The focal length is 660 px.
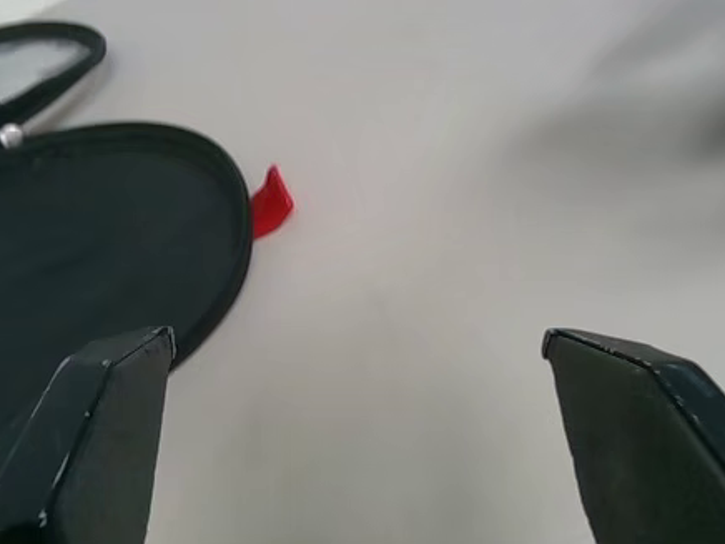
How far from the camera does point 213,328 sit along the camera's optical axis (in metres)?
0.224

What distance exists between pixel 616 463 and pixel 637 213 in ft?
0.591

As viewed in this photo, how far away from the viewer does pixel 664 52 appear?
1.056 ft

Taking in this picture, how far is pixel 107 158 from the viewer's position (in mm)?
297

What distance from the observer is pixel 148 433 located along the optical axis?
0.282ft

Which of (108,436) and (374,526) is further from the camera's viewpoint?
(374,526)

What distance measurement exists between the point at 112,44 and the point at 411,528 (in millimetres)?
340

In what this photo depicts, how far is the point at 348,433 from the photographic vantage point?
18.8 centimetres

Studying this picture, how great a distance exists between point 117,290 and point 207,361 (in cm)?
5.2

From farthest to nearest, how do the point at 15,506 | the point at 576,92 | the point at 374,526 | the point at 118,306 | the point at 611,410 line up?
the point at 576,92
the point at 118,306
the point at 374,526
the point at 611,410
the point at 15,506

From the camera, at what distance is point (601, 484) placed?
88mm

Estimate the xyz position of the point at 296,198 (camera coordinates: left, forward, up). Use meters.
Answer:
(0.028, 0.271, 0.030)

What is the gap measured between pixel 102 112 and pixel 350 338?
0.203m

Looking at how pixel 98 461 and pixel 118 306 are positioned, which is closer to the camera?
pixel 98 461

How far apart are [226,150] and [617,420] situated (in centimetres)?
24.7

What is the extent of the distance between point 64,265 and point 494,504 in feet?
0.603

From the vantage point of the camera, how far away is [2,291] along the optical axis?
242 mm

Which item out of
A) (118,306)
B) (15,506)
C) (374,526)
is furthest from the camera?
(118,306)

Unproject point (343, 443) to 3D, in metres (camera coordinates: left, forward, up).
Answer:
(0.006, 0.186, -0.049)

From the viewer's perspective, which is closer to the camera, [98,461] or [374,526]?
[98,461]

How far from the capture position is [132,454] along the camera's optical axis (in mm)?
77

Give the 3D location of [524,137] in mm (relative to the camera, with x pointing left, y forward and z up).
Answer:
(-68, 284, 57)

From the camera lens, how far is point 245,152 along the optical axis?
29.8 cm
